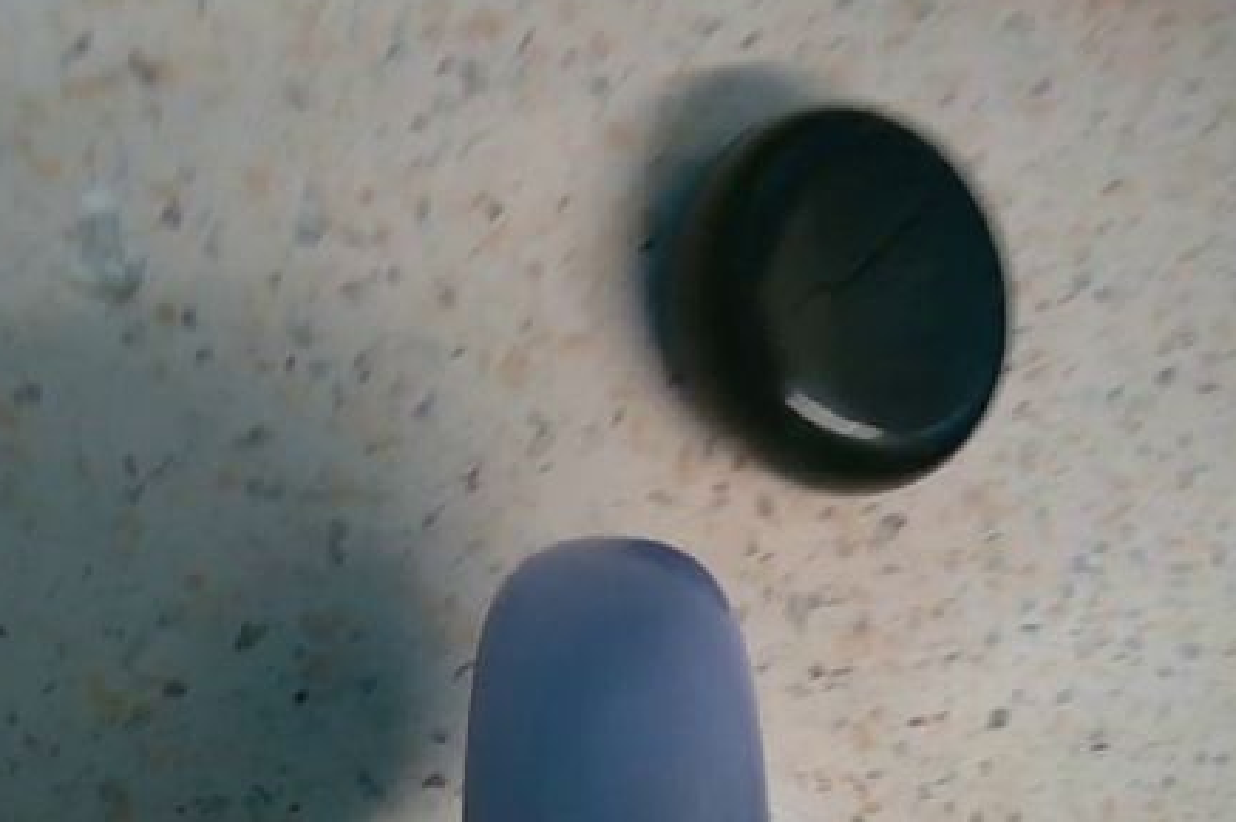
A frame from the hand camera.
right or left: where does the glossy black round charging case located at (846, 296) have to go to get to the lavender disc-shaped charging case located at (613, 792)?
left
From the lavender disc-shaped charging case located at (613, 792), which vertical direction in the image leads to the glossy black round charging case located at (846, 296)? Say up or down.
up
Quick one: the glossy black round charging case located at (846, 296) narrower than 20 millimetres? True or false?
False
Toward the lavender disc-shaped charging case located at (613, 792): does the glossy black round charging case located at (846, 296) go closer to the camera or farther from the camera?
closer
